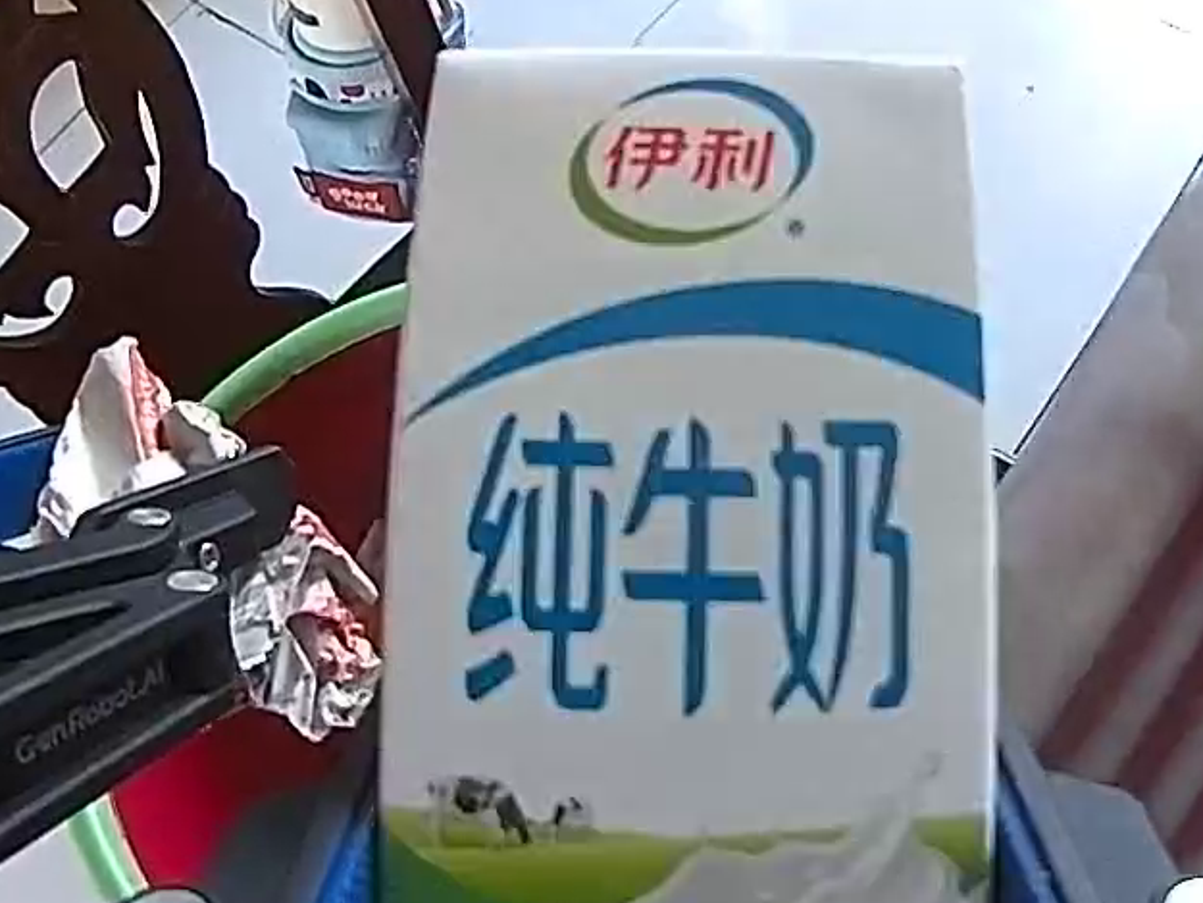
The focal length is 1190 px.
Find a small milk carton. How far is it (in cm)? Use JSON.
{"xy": [691, 513], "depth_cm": 9.6}
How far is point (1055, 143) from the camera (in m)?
1.158
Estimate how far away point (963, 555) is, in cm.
9.4
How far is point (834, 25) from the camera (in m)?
1.259
